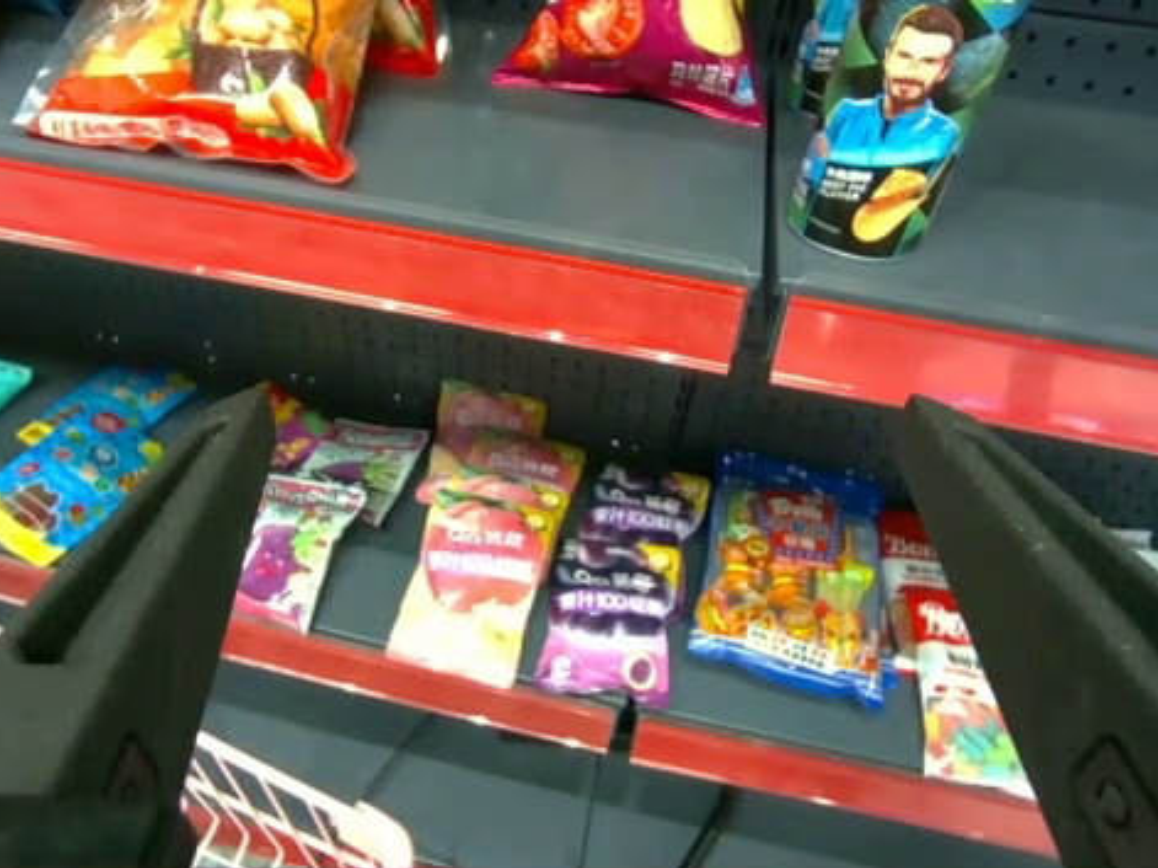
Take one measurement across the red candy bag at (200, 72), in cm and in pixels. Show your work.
Physical span ≈ 15.3 cm
Opposite edges: (72, 58), (356, 91)
Span in the image = √((356 - 72)² + (91 - 58)²) = 286 px
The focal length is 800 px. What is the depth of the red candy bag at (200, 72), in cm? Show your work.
Distance = focal length × physical span / span in the image = 800 × 15.3 / 286 = 42.8 cm
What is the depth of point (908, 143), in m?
0.34
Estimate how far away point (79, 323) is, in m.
0.87
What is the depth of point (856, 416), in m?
0.75
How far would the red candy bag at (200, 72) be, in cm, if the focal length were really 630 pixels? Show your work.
Distance = focal length × physical span / span in the image = 630 × 15.3 / 286 = 33.7 cm
